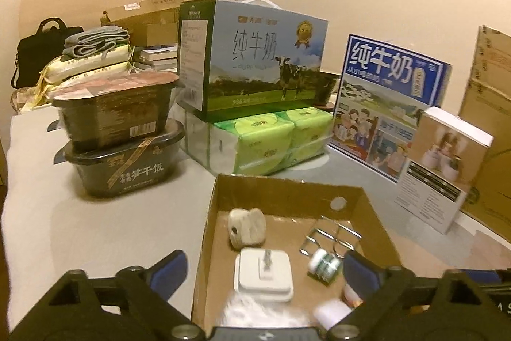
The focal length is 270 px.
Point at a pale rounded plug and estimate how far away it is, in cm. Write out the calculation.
Location: (244, 228)
Opposite edges: (227, 229), (266, 229)
Span in pixels = 266 − 227 = 39 px
Physical span ≈ 5.0 cm
Depth = focal length × physical span / span in pixels = 270 × 5.0 / 39 = 34.6 cm
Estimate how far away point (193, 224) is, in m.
0.369
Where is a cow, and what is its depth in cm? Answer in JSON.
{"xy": [287, 76], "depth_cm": 48.7}
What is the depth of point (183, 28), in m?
0.398
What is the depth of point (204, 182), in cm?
45.5
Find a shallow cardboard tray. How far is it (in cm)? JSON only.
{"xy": [291, 189], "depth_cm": 37.8}
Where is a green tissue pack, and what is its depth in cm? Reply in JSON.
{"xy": [273, 142], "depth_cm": 45.2}
